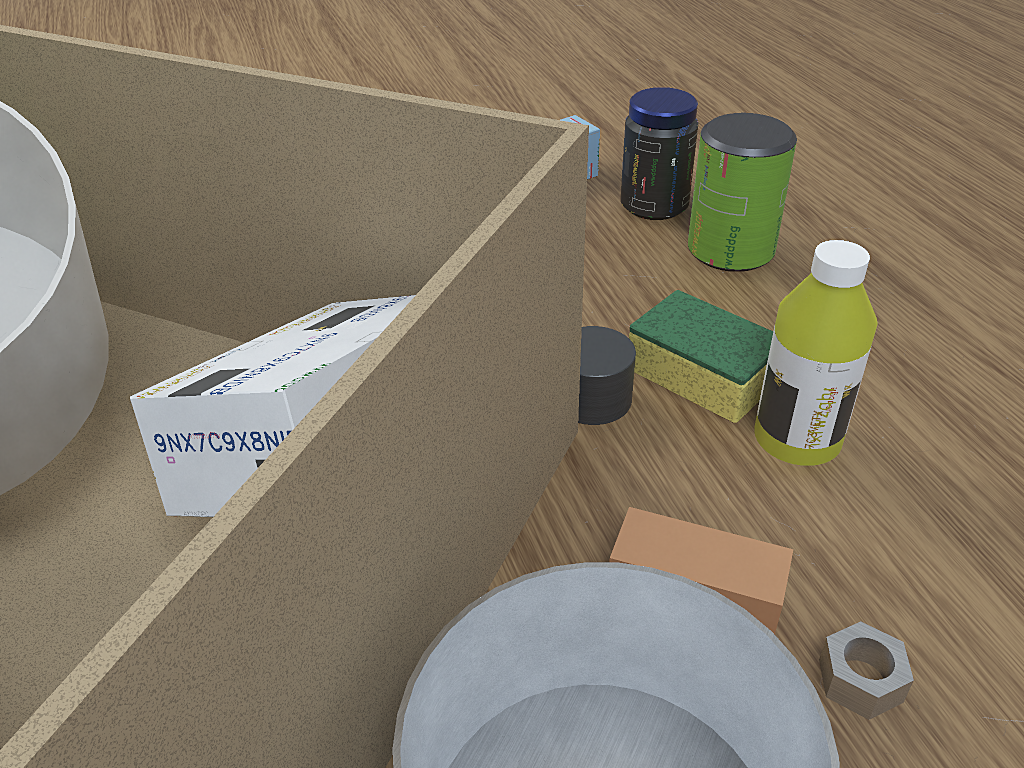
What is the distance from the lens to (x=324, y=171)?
22.61 inches

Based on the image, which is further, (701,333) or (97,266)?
(97,266)

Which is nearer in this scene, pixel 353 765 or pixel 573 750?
pixel 353 765

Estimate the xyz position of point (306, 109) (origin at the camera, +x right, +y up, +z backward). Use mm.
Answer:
(-121, 162, -551)

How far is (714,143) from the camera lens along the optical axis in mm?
721

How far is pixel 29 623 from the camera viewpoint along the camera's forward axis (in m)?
0.517

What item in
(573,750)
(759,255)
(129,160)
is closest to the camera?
(573,750)

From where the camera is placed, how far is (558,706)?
47.1 cm

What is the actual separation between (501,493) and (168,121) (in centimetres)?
32.9

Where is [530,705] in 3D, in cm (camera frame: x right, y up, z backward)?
(0.9, -16.2, -47.2)

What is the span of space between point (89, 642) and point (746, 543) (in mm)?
359

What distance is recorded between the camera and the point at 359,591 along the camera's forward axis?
374mm

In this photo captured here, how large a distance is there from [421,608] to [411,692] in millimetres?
68

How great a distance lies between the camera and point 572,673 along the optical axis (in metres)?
0.473

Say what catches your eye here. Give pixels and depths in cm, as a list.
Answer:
- bottle (817,358): 54.9 cm
- nut (873,654): 48.5 cm

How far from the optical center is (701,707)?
45.8 centimetres

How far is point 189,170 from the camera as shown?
0.623m

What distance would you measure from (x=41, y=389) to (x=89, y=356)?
0.045m
